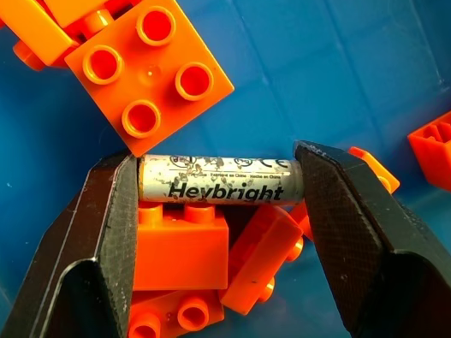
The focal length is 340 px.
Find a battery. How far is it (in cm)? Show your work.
Position in the image: (169, 179)
Opposite edges: (138, 178), (302, 182)
Apparent span = √((302 - 138)² + (182 - 178)²) = 164 px
True span ≈ 4.8 cm
Distance = focal length × true span / apparent span = 340 × 4.8 / 164 = 10.0 cm
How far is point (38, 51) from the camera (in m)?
0.086
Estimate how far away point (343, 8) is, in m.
0.107
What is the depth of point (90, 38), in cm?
8.9
